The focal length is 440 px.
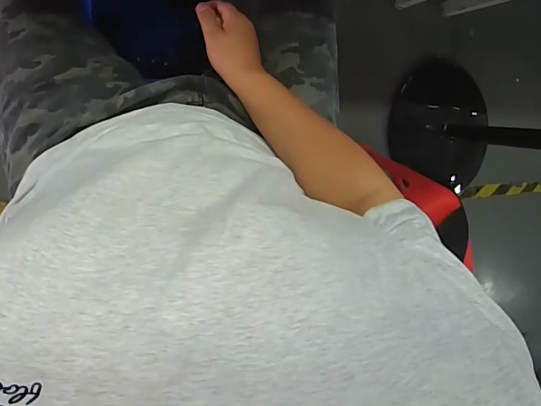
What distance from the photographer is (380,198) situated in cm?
44.0

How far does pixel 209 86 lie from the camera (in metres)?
0.581

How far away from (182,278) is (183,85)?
1.151 ft

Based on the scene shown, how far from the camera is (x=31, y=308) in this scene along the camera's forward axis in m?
0.243

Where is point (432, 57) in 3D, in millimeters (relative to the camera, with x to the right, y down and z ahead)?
(565, -439, 1340)

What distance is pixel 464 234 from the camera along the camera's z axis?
849mm

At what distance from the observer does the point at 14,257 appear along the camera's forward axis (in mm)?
259

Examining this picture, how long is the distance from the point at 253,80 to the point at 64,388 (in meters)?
0.416

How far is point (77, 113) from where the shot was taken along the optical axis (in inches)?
19.81

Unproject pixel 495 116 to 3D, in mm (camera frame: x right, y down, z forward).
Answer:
(834, -259, 1418)

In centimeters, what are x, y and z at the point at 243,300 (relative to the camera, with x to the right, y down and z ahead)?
(-1.5, 6.1, 27.8)

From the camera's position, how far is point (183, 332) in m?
0.251

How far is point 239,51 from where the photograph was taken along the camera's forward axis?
548 mm

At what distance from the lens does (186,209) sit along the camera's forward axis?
352mm

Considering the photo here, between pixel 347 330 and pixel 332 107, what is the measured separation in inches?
18.04

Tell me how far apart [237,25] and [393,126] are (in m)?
0.963
